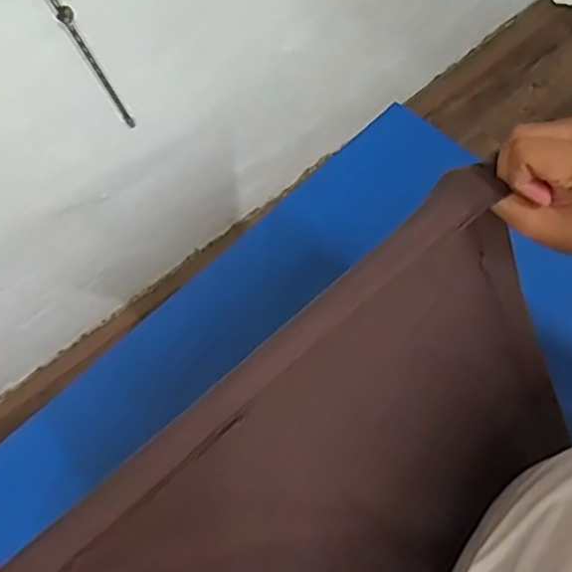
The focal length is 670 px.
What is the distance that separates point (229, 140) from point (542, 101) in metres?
0.929

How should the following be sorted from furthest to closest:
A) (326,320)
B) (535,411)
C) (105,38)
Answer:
(105,38) → (535,411) → (326,320)

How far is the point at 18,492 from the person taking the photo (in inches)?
30.61

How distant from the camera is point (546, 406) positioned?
584mm

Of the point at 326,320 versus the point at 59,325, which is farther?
the point at 59,325

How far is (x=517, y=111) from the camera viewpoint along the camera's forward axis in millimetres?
1779

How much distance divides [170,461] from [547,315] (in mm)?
490

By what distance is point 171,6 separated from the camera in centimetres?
131.3

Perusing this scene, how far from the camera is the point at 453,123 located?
1.819 metres

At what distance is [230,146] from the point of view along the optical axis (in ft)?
5.176

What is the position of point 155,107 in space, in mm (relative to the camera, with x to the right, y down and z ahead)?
(-269, -384, 1451)

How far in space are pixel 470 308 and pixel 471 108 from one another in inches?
57.63

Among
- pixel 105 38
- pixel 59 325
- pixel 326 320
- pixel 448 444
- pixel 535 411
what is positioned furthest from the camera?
pixel 59 325

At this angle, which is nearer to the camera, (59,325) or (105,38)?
(105,38)

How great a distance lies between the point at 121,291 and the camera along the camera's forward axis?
1.747 meters

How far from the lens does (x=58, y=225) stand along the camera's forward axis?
1.470 metres

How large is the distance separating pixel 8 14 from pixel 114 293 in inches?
33.08

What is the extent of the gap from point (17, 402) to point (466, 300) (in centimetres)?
144.0

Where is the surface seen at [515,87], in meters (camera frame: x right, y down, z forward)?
(0.667, -0.581, 1.811)

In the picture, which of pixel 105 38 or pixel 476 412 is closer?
pixel 476 412

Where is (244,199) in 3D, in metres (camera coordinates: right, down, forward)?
(-0.097, -0.223, 1.700)

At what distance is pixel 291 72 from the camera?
148.3 cm

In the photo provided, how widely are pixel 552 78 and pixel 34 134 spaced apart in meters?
1.395
